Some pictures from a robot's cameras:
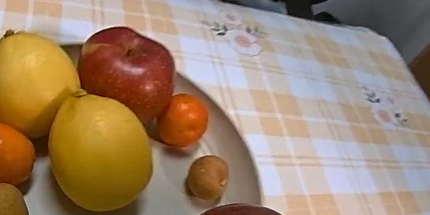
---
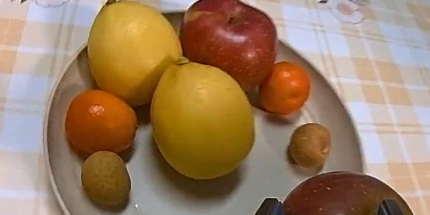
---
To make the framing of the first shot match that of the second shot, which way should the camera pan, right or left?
Left

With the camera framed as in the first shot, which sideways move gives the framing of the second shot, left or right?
Left

